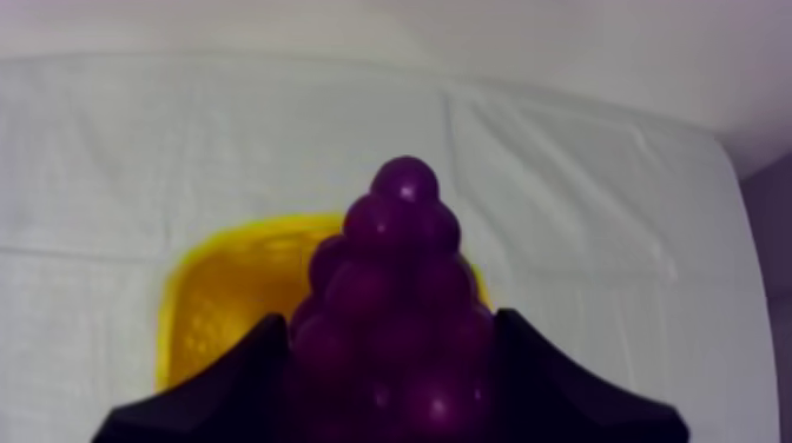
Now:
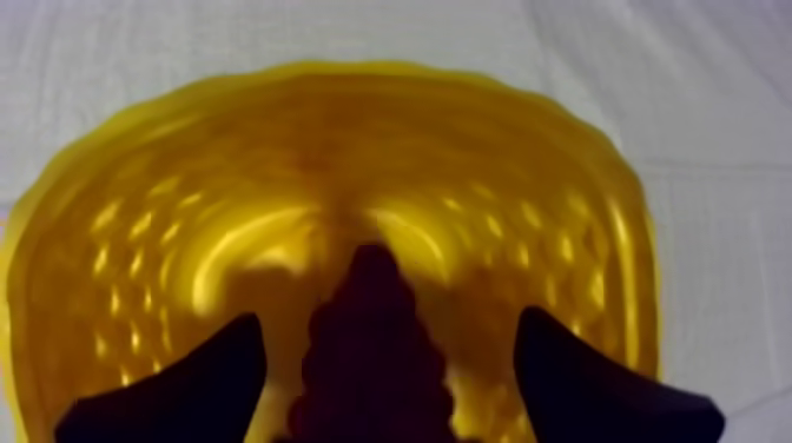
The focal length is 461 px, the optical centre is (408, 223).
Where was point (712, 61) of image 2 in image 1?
[589, 204]
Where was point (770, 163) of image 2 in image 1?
[634, 274]
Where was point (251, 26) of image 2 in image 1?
[281, 172]
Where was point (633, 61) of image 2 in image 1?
[524, 208]
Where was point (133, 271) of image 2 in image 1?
[213, 307]
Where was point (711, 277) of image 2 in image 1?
[579, 352]
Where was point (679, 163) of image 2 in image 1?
[554, 275]
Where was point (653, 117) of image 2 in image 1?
[536, 245]
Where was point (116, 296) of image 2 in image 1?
[204, 317]
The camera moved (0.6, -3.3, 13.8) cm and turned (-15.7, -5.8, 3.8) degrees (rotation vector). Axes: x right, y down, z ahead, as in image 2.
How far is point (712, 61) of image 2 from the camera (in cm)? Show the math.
In image 1: (589, 204)
Lens distortion: too large to triangulate
Estimated depth ≈ 25.1 cm
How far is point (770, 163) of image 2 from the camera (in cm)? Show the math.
In image 1: (634, 274)
Lens distortion: too large to triangulate
Estimated depth ≈ 25.5 cm
